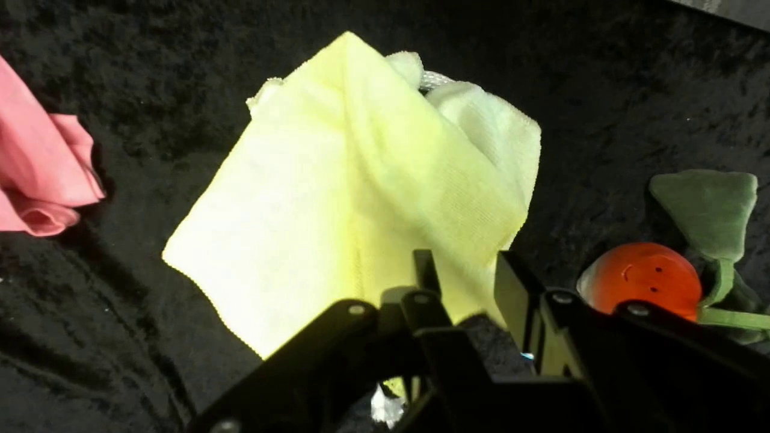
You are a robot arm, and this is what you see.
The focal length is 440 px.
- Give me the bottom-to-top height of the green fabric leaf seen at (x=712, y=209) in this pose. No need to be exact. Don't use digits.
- Six centimetres
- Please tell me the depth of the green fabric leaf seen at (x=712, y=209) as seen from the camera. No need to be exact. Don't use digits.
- Thirty-one centimetres
